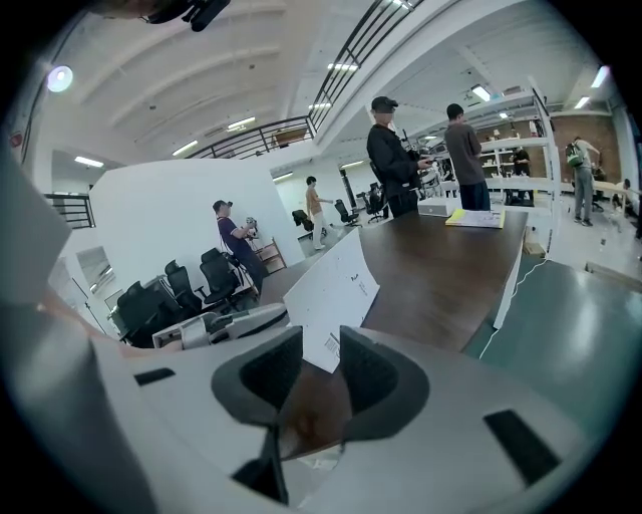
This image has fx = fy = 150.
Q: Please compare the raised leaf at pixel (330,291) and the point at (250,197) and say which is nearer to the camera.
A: The raised leaf at pixel (330,291)
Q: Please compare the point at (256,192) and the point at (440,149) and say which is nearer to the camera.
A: The point at (440,149)
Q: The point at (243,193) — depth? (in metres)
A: 2.38 m
